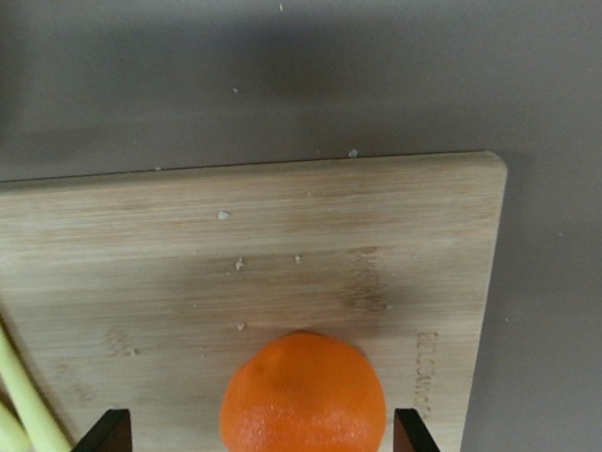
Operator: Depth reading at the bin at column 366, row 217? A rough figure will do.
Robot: bin not visible
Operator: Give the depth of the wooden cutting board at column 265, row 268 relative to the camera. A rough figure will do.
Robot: ~196mm
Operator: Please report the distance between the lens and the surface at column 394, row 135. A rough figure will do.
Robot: ~183mm
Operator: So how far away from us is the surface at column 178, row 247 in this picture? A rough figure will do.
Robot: ~191mm
